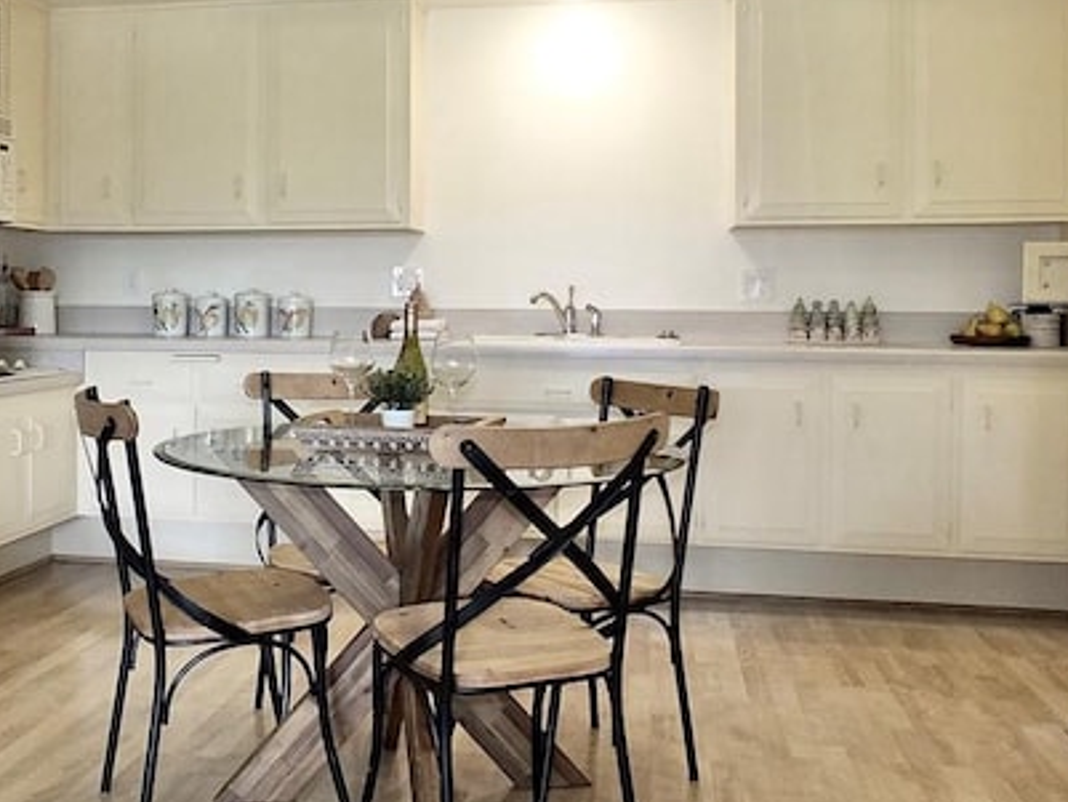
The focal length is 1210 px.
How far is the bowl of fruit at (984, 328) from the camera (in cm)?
439.1
